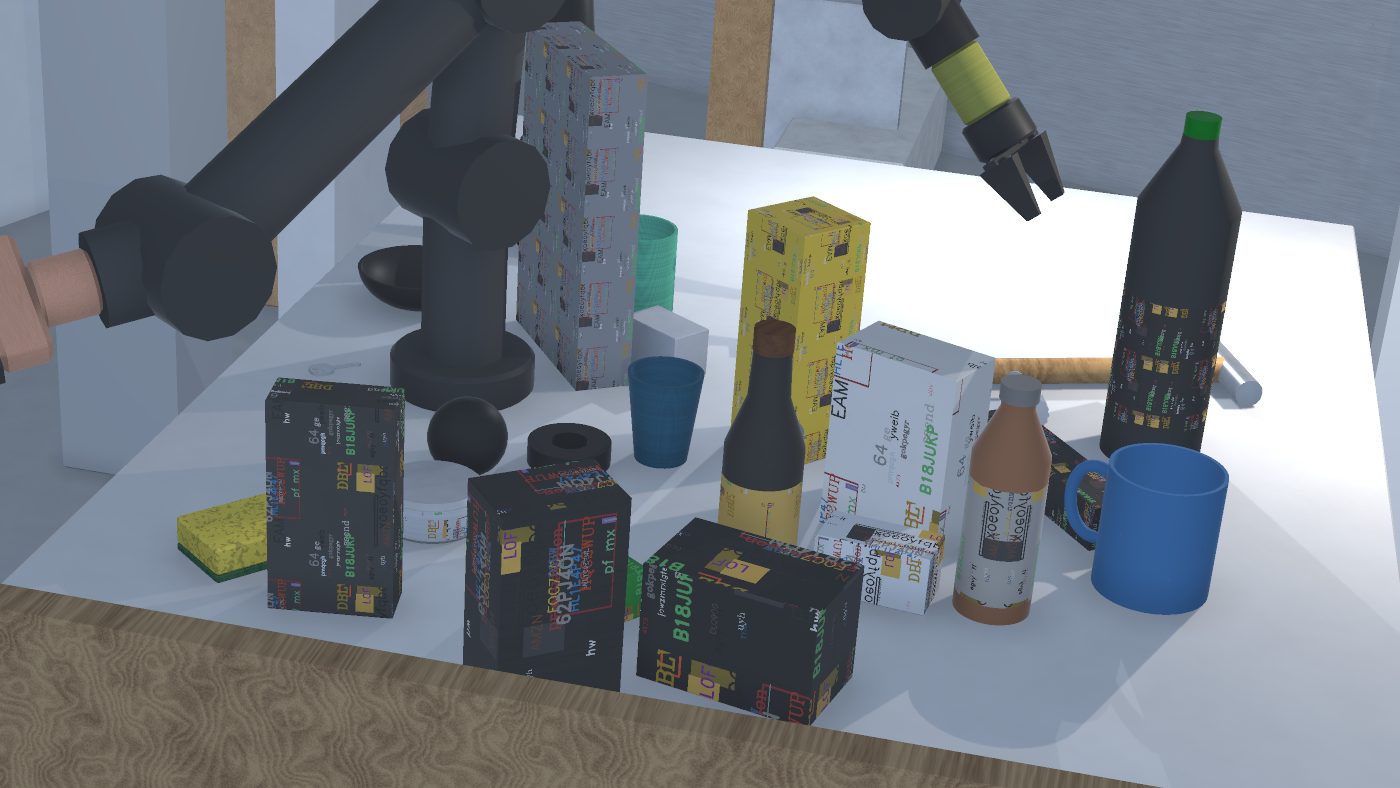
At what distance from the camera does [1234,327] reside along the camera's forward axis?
2.308m

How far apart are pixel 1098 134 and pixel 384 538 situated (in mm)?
3654

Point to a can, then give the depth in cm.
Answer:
[435,501], 176.9 cm

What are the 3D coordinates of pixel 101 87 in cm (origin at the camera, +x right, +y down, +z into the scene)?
(-85.7, -43.9, 325.6)

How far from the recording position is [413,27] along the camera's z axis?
182.0 cm

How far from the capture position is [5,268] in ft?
5.544

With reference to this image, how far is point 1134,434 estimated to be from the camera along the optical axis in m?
1.976

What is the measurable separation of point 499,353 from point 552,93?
0.237 m

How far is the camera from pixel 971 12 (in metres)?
5.115

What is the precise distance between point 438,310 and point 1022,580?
23.11 inches

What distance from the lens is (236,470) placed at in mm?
1871

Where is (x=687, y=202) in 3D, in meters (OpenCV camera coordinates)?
(-0.014, -0.214, 2.540)

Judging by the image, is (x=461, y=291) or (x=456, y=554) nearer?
(x=456, y=554)

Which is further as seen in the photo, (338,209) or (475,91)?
(338,209)

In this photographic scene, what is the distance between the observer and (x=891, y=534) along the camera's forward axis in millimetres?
1741

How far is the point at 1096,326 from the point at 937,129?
9.330 ft

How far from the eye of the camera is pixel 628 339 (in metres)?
2.057

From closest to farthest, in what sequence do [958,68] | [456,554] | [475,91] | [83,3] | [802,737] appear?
[802,737] → [456,554] → [475,91] → [958,68] → [83,3]
